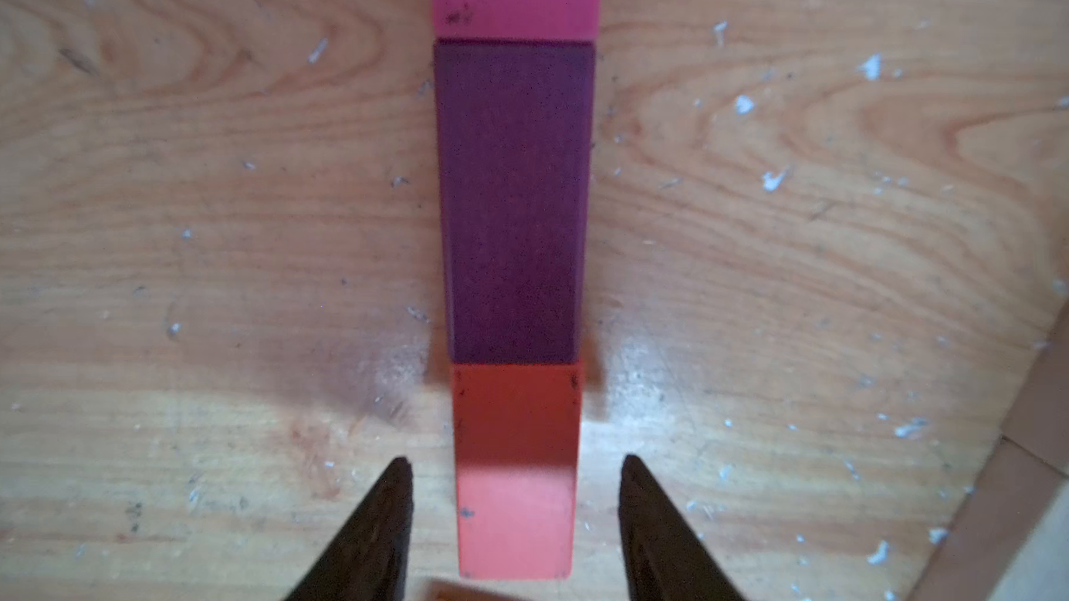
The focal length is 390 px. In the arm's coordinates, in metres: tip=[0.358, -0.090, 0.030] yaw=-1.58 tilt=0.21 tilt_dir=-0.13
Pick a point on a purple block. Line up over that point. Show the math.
Purple block: pixel (490, 234)
Going straight down, the gripper lands at: (515, 476)
Offset right in the picture ≈ -0.005 m
Offset up in the picture ≈ 0.057 m
Picture right, in the arm's axes = (cos(yaw), sin(yaw)) = (cos(-1.58), sin(-1.58)) = (-0.009, -1.000)
Picture up, in the arm's axes = (-sin(yaw), cos(yaw)) = (1.000, -0.009)
Move = offset right × picture right + offset up × picture up = -0.005 × (-0.009, -1.000) + 0.057 × (1.000, -0.009) = (0.057, 0.004) m
Goal = tip + move = (0.358, -0.090) + (0.057, 0.004) = (0.415, -0.086) m
Length of the move = √(0.057² + 0.004²) = 0.057 m
Lined up already (within 0.02 m)? 0.057 ≥ 0.02, so no
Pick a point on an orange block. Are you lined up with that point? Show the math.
Orange block: pixel (517, 405)
Going straight down, the gripper lands at: (515, 476)
Offset right in the picture ≈ 0.001 m
Offset up in the picture ≈ 0.021 m
Picture right, in the arm's axes = (cos(yaw), sin(yaw)) = (cos(-1.58), sin(-1.58)) = (-0.009, -1.000)
Picture up, in the arm's axes = (-sin(yaw), cos(yaw)) = (1.000, -0.009)
Move = offset right × picture right + offset up × picture up = 0.001 × (-0.009, -1.000) + 0.021 × (1.000, -0.009) = (0.021, -0.001) m
Goal = tip + move = (0.358, -0.090) + (0.021, -0.001) = (0.379, -0.091) m
Length of the move = √(0.021² + (-0.001)²) = 0.021 m
Lined up (within 0.02 m)? 0.021 ≥ 0.02, so no
